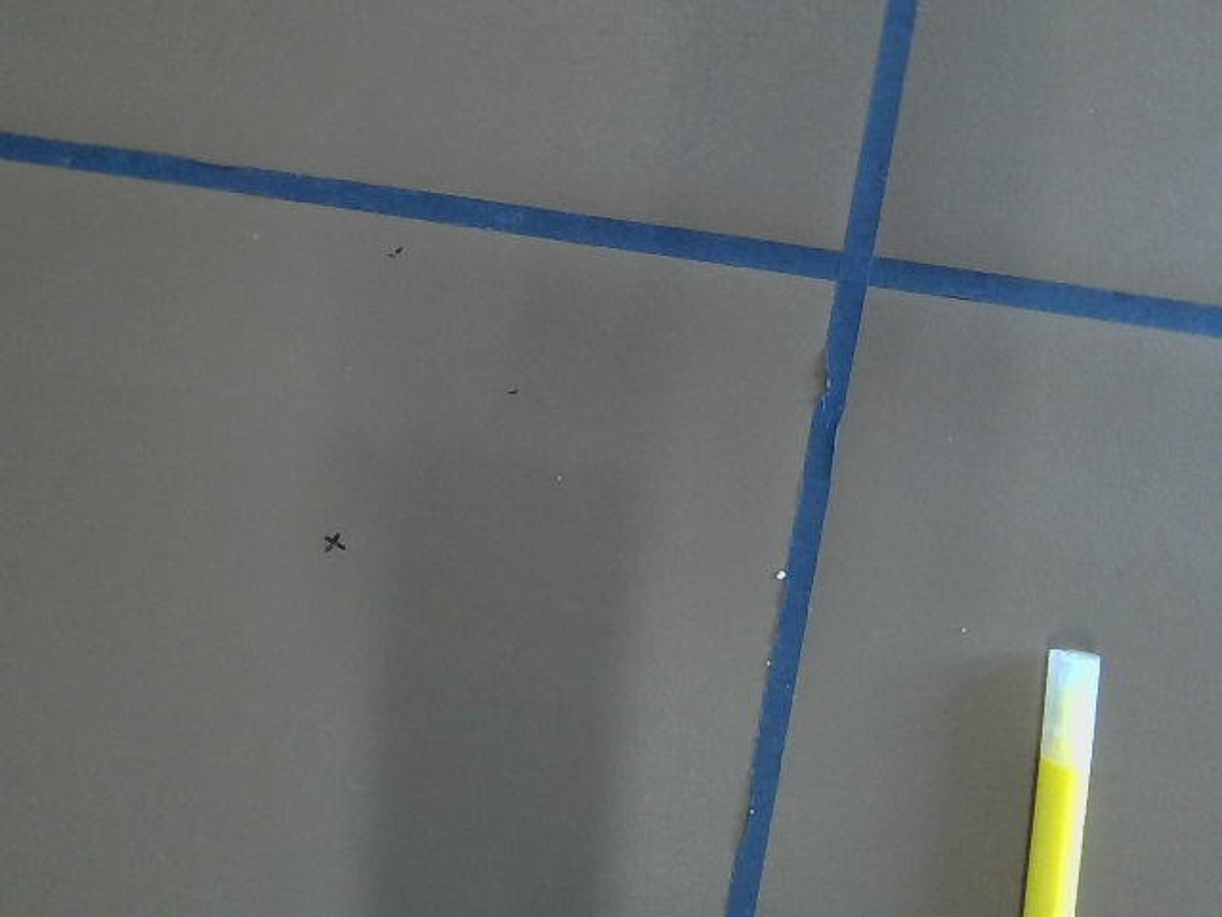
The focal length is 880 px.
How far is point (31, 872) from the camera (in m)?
0.333
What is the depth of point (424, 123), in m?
0.312
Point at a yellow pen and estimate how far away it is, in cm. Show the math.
Location: (1066, 744)
Edges: (1038, 782), (1087, 787)
Size in the image = √((1087 − 1038)² + (787 − 782)²) = 49 px
Physical size ≈ 1.6 cm
Depth = focal length × physical size ÷ size in the image = 880 × 1.6 ÷ 49 = 28.7 cm
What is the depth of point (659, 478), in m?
0.309
